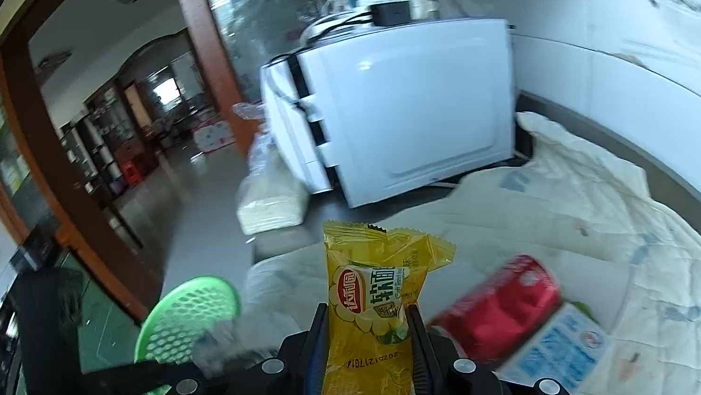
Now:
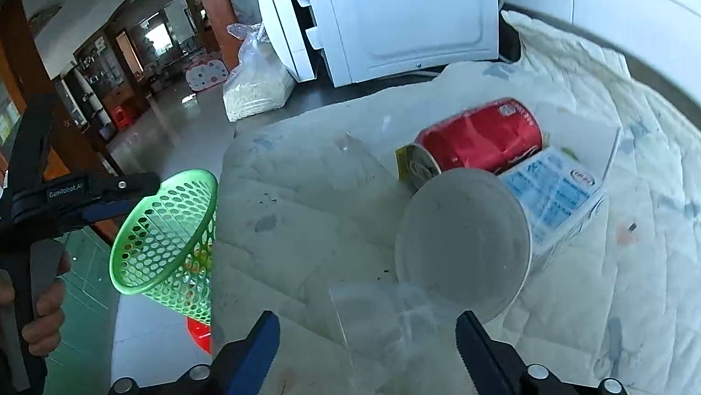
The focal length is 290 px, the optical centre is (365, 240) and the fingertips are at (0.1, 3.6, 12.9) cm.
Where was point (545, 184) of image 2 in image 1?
[557, 355]
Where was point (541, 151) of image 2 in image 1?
[557, 312]
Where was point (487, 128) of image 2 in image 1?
[507, 304]
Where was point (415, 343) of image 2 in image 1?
out of view
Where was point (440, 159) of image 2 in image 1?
[463, 344]
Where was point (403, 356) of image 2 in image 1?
out of view
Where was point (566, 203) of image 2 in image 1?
[574, 375]
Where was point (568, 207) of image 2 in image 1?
[575, 380]
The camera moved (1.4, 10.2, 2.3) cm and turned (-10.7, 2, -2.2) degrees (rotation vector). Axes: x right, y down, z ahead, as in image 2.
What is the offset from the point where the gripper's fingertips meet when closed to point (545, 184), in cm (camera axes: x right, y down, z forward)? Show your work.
Match in image 1: (557, 355)
Lens distortion: too large to triangulate
Depth ≈ 17.4 cm
Right of the camera ≈ 12.8 cm
Down from the camera ≈ -4.0 cm
From the fingertips = (right, down, depth) − fingertips = (12.8, -4.0, 17.4) − (0.1, 3.6, 12.9) = (12.7, -7.6, 4.5) cm
Between the fingers? no
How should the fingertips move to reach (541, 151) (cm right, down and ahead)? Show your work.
Match in image 1: (557, 312)
Lens distortion: too large to triangulate
Depth ≈ 19.7 cm
Right of the camera ≈ 14.4 cm
Down from the camera ≈ -7.3 cm
From the fingertips = (right, down, depth) − fingertips = (14.4, -7.3, 19.7) − (0.1, 3.6, 12.9) = (14.3, -10.9, 6.8) cm
Between the fingers? no
